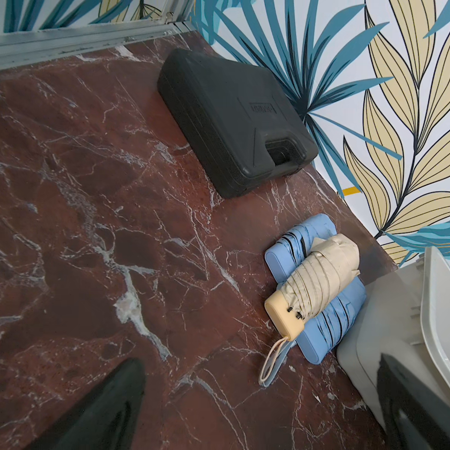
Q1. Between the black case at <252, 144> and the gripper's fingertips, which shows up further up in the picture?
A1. the black case at <252, 144>

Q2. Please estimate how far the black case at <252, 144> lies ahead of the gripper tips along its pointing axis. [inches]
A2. about 11.2 inches

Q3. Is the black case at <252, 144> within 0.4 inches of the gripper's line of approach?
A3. no

